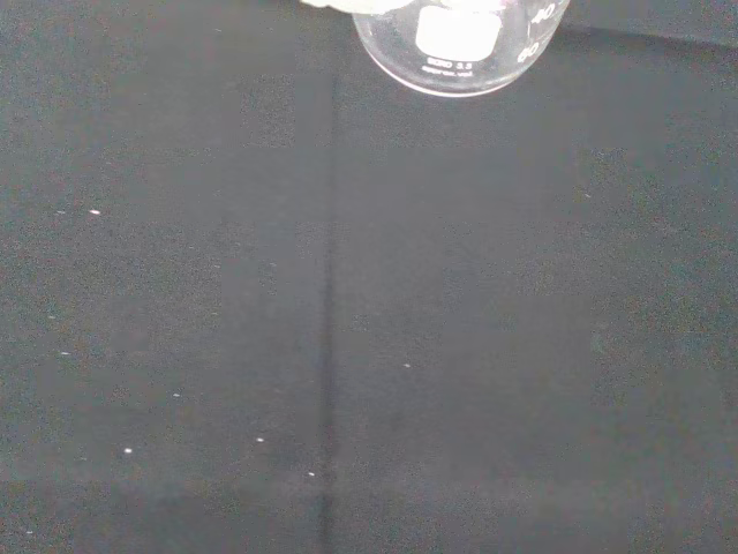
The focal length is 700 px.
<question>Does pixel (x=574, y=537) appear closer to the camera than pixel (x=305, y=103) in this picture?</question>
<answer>yes</answer>
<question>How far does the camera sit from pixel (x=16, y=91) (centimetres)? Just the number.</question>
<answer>43.5</answer>
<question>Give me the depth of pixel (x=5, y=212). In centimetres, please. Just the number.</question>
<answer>39.1</answer>
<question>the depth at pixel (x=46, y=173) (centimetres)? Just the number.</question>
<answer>40.7</answer>
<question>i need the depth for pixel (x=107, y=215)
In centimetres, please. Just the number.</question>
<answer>39.9</answer>
